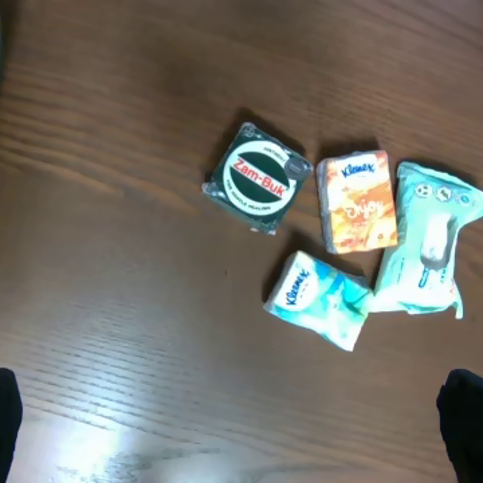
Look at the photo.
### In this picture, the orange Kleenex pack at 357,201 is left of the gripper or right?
My answer: right.

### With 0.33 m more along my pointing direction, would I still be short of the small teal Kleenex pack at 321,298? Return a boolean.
False

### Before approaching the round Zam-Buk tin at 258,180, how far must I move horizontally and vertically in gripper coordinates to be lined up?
The alignment correction needed for the round Zam-Buk tin at 258,180 in gripper coordinates is 24 mm right and 29 mm down.

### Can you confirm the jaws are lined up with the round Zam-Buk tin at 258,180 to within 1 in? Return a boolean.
False

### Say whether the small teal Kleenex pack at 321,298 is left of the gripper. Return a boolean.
False

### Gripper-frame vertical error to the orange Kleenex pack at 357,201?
For the arm to point straight at the orange Kleenex pack at 357,201, its up/down shift in the tool frame is 45 mm down.

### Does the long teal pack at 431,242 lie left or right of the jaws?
right

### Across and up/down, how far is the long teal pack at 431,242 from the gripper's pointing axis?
To line the gripper up with the long teal pack at 431,242 in its own frame, it should move 157 mm right and 74 mm down.

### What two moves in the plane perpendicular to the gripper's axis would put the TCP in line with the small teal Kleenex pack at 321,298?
Move the gripper 71 mm right and 107 mm down.

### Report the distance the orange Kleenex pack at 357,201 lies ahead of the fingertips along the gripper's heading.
It's 238 mm.

